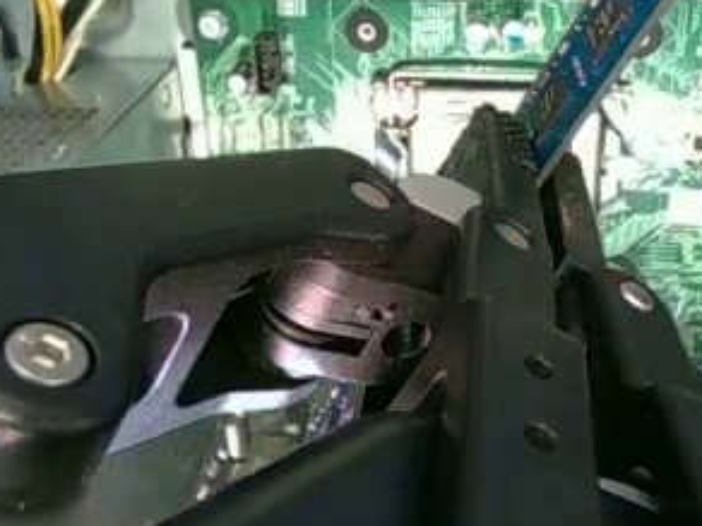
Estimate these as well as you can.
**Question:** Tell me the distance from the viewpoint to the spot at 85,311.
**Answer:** From where the picture was taken, the spot at 85,311 is about 8.1 centimetres away.

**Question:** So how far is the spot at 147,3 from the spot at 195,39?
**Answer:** The Euclidean distance from the spot at 147,3 to the spot at 195,39 measures 2.0 centimetres.

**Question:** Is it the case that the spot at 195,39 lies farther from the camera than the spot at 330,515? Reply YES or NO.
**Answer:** YES

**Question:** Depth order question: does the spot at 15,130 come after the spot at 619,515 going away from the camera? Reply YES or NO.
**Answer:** YES

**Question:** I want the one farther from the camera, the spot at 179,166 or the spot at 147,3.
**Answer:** Depth comparison of the spot at 179,166 and the spot at 147,3: the farther is the spot at 147,3.

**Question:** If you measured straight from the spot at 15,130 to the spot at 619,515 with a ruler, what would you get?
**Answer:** Measured in 3D, the distance from the spot at 15,130 to the spot at 619,515 is 19.6 centimetres.

